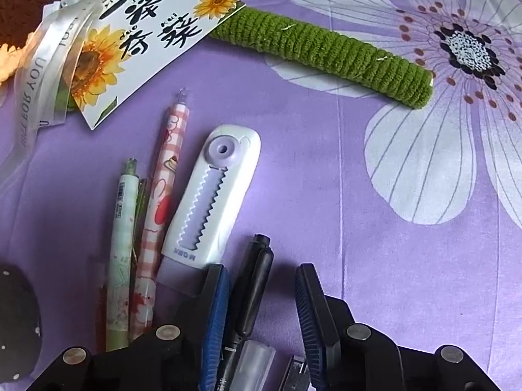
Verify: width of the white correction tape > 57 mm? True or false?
False
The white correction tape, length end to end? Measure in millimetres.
66 mm
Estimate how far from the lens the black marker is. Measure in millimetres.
120 mm
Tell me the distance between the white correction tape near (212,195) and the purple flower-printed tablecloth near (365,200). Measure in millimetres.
68 mm
